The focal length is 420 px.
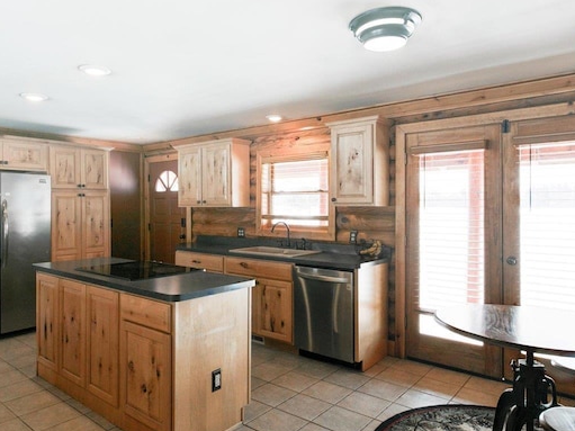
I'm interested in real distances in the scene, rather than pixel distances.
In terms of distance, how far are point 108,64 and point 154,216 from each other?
3.76m

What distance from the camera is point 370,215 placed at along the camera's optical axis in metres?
4.20

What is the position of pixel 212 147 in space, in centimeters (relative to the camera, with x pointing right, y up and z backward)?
(-90, 81, -498)

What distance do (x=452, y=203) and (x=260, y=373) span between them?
2.19 meters

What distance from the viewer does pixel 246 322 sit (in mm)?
2717

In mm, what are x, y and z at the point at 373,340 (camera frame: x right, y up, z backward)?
(752, -1106, -3806)

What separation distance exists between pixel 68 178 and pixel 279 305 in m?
3.07

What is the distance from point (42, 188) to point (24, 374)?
2096 mm

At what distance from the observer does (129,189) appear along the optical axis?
628 centimetres

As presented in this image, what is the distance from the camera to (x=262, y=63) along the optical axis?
287cm

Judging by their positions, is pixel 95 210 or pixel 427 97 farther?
pixel 95 210

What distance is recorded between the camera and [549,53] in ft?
8.90

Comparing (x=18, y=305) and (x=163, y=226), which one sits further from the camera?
(x=163, y=226)

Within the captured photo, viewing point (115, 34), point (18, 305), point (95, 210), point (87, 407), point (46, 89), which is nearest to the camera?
point (115, 34)

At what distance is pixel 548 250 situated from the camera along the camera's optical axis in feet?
10.7

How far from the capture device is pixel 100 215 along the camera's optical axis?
5375 mm

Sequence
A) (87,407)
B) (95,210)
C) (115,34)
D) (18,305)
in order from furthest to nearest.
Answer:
(95,210)
(18,305)
(87,407)
(115,34)

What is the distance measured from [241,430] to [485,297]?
86.7 inches

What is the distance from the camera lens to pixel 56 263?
10.9 ft

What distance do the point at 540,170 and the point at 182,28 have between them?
9.08 ft

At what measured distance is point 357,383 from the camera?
3.44 m

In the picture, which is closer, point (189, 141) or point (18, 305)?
point (18, 305)

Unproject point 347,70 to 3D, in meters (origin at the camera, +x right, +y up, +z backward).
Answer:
(0.42, 1.04, -3.03)
